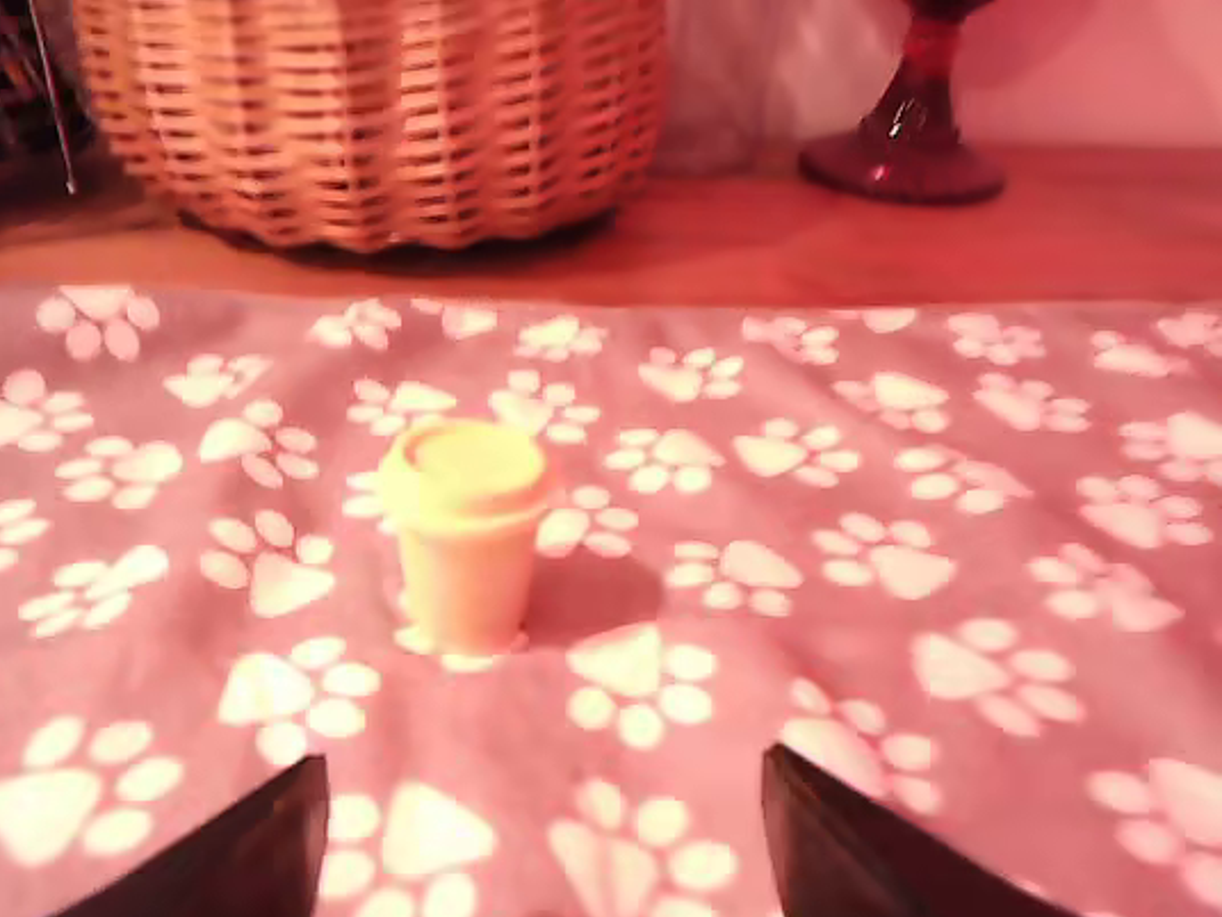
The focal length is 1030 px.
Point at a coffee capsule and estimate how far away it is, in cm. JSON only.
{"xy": [461, 534], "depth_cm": 19.2}
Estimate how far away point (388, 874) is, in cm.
17.2
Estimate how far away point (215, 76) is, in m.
0.33
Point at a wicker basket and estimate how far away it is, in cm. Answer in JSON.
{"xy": [365, 112], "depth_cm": 33.2}
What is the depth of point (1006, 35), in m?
0.50
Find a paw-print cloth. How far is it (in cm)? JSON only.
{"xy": [1040, 455], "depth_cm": 28.6}
